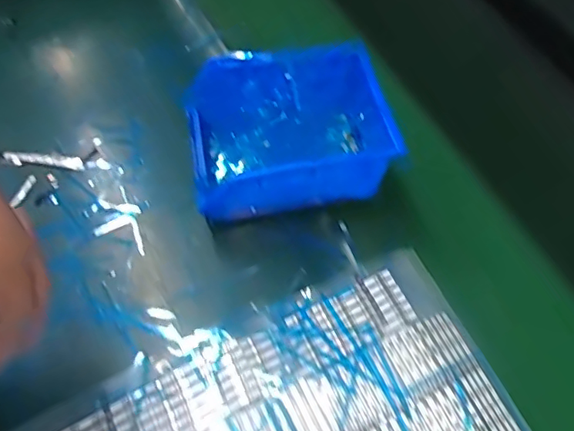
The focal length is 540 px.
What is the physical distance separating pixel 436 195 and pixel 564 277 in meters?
0.144

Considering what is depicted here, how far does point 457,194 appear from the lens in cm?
56.0

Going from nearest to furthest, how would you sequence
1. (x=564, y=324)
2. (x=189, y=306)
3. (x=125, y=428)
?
(x=125, y=428), (x=189, y=306), (x=564, y=324)

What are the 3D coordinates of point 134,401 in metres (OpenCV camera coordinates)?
(-0.090, 0.108, 0.341)

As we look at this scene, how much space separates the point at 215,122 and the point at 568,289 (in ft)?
1.239

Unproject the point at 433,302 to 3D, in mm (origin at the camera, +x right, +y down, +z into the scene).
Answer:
(101, 58, 379)

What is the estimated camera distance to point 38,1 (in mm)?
749

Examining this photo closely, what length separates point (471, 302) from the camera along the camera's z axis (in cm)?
56.5

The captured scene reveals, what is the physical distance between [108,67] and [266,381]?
27.36 inches

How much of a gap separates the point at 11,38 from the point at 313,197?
639 millimetres

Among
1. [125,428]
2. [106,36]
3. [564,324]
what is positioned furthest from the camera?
[106,36]

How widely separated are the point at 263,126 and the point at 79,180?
14.6 centimetres

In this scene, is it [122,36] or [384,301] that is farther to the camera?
[122,36]

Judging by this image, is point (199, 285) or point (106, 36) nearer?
point (199, 285)

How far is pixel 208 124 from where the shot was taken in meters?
0.417

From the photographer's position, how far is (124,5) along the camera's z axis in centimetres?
76.8

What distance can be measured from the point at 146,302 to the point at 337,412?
0.141m

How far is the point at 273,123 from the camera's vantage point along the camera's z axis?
415mm

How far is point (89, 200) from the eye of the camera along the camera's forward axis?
412 mm

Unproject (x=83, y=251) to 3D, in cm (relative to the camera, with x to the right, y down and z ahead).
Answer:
(-14.3, 2.4, 39.2)

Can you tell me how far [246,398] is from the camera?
34.3 cm

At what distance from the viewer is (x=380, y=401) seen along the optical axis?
0.343 m

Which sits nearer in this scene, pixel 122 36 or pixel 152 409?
pixel 152 409
